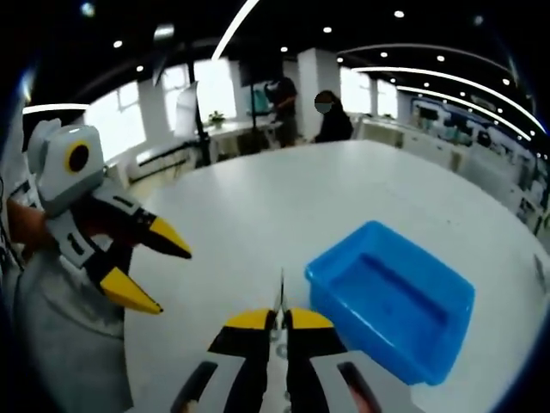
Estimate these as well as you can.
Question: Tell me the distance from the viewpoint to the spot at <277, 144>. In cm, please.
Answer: roughly 239.4cm

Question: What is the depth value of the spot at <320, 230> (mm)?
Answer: roughly 287mm

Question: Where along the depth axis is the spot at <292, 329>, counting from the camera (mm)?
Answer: roughly 77mm

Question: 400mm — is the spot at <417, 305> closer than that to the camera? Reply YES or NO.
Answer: YES

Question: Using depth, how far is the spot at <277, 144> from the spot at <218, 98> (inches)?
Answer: roughly 88.9in

